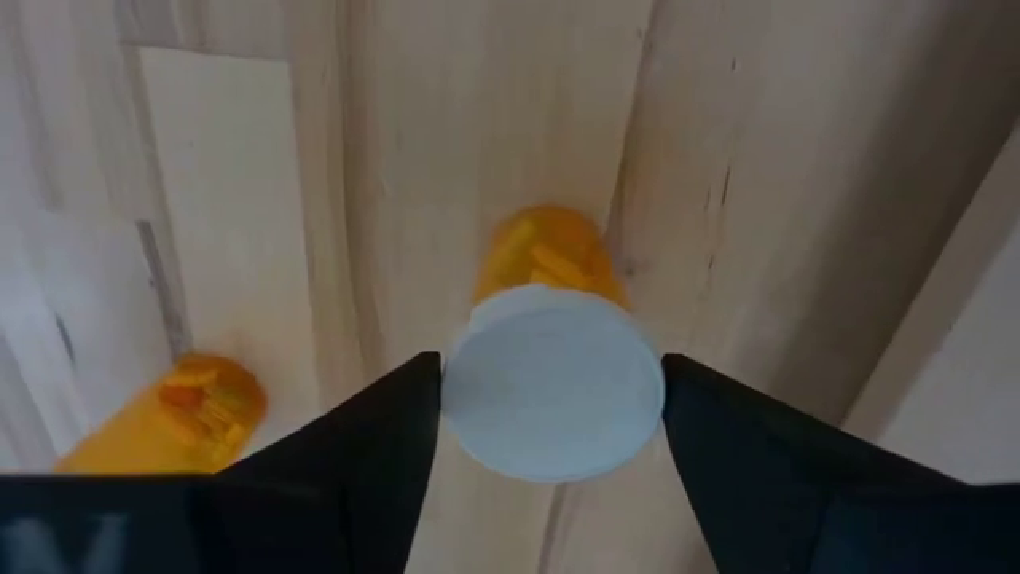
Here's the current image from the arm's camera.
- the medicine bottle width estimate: 39 millimetres
